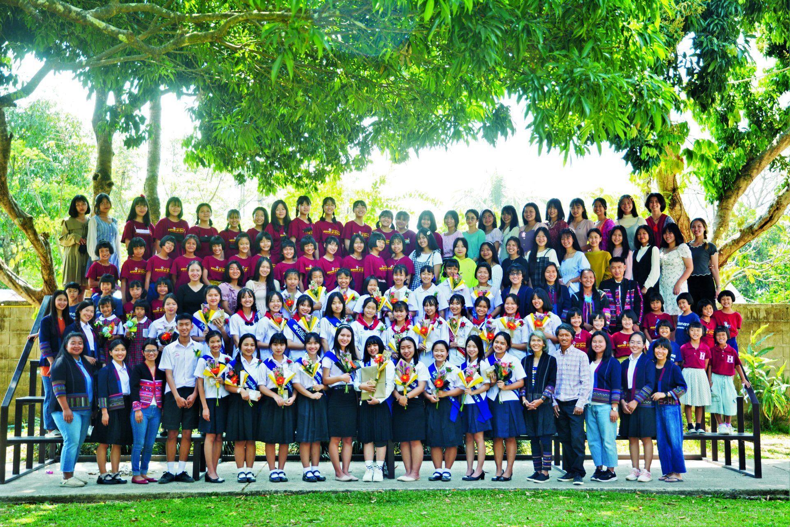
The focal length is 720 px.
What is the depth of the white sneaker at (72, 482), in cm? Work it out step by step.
Opposite edges: (60, 482), (85, 483)
Physical size parallel to the image plane ≈ 25.4 cm
Size in the image = sqrt((85 - 60)^2 + (483 - 482)^2) = 25 px
Distance from the camera = focal length * physical size / size in the image = 720 * 25.4 / 25 = 731.5 cm
